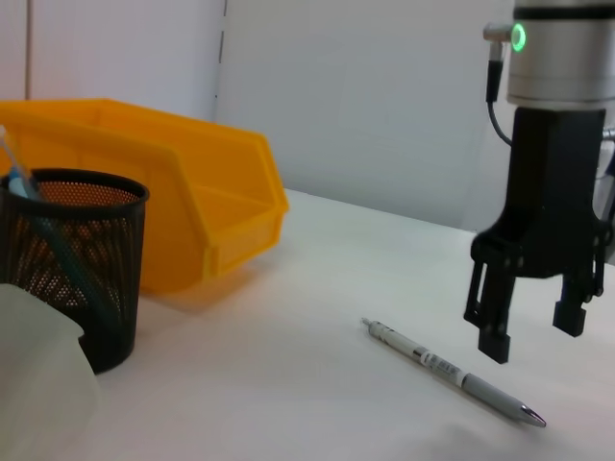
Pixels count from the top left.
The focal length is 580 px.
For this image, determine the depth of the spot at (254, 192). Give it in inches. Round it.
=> 21
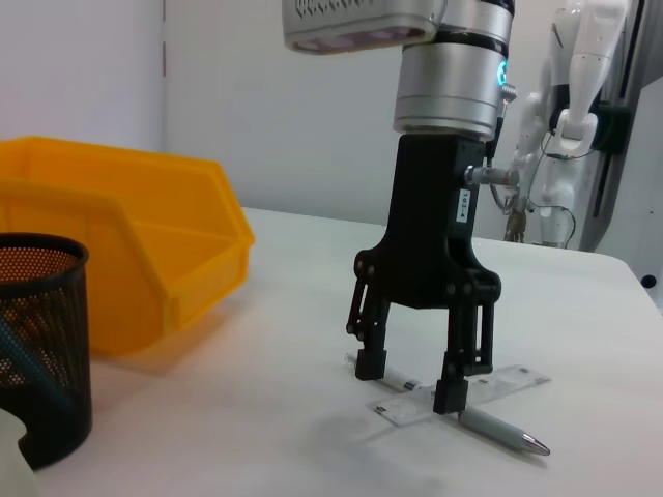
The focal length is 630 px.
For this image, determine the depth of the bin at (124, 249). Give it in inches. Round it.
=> 16
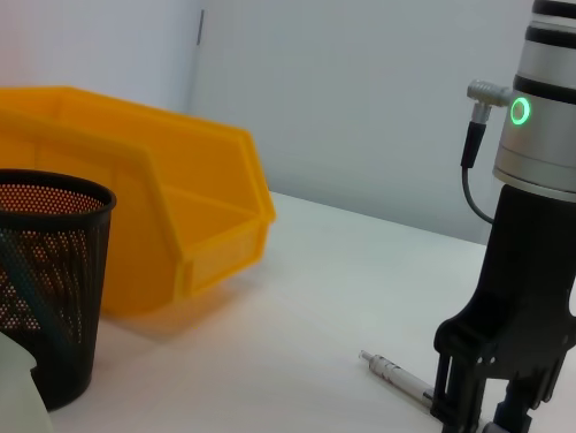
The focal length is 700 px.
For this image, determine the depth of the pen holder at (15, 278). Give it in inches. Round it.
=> 13
